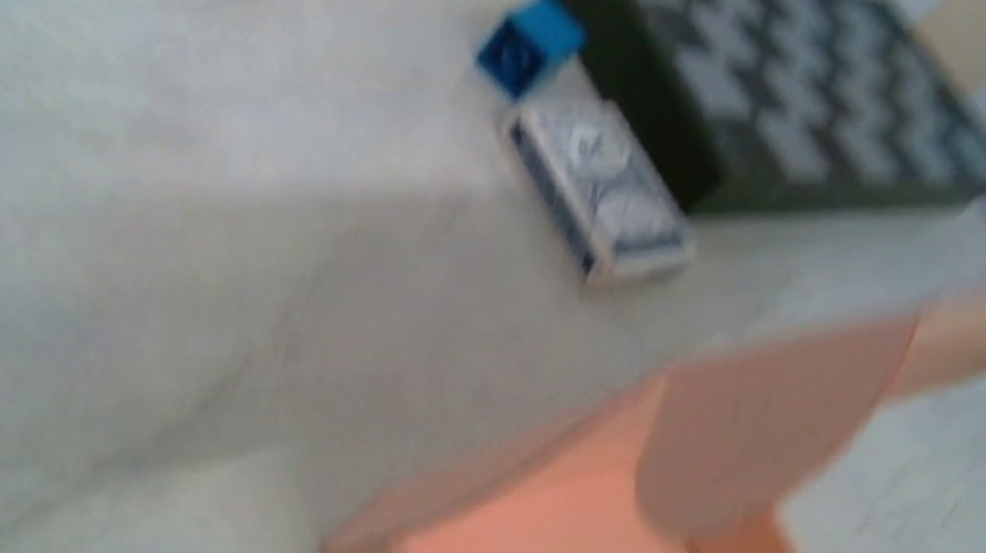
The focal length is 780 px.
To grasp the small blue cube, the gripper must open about 3.4 centimetres.
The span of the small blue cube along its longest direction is 4.9 centimetres.
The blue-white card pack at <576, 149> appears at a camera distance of 36.0 centimetres.
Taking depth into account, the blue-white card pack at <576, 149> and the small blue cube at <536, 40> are 5.6 centimetres apart.
